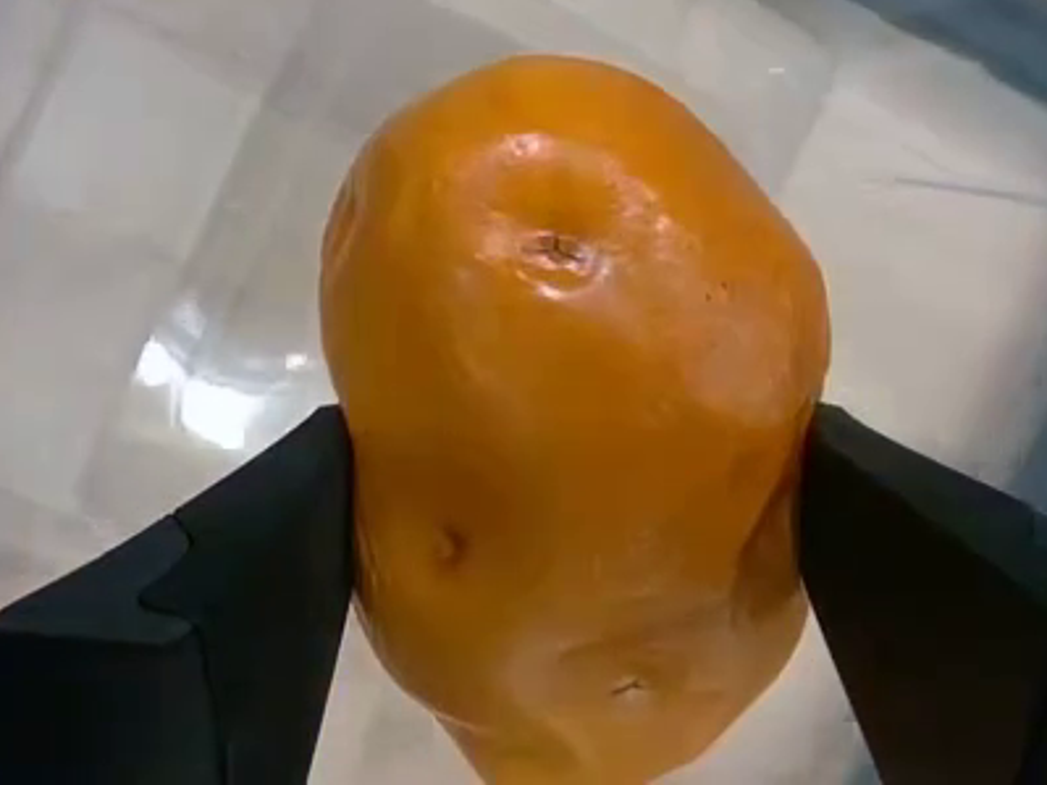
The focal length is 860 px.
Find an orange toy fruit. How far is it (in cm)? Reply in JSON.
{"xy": [573, 295], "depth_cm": 8.6}
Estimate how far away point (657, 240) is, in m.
0.09
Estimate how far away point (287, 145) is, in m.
0.22
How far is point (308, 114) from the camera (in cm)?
22.1
